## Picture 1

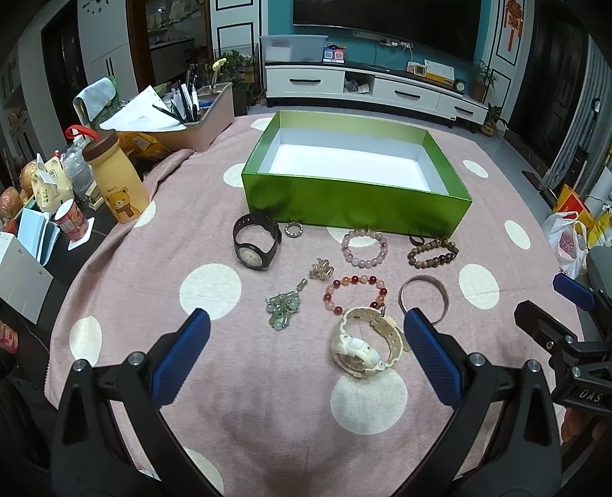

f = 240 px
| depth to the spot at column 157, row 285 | 9.1 in. |
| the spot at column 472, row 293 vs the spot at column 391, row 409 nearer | The spot at column 391, row 409. |
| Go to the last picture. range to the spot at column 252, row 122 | 19.6 in. |
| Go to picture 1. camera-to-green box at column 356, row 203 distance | 10.2 in. |
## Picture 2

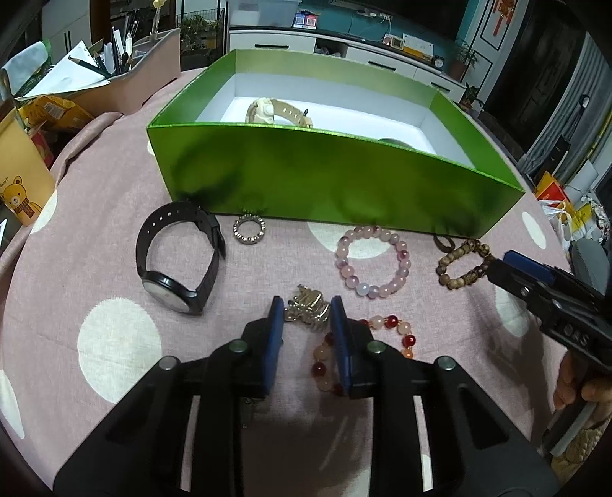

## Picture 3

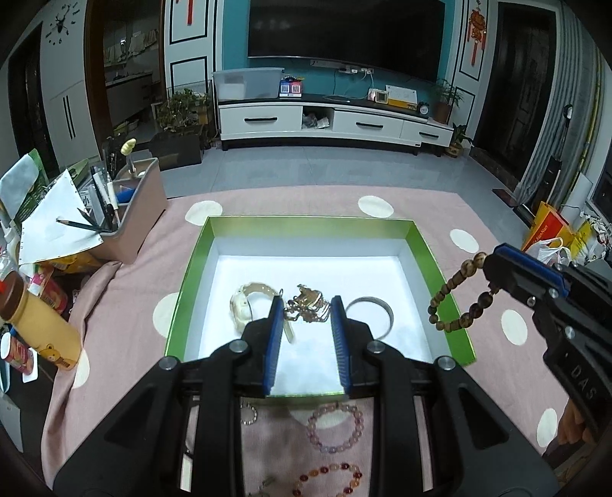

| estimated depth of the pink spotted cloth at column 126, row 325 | 8.9 in. |
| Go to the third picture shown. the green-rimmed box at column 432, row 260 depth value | 9.8 in. |
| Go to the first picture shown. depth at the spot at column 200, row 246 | 10.6 in. |
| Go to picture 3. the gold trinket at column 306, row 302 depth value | 4.9 in. |
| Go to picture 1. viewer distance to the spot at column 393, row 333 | 7.7 in. |
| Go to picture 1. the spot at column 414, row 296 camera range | 9.3 in. |
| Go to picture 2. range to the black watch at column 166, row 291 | 3.8 in. |
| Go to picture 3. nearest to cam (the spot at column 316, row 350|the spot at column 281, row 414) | The spot at column 281, row 414. |
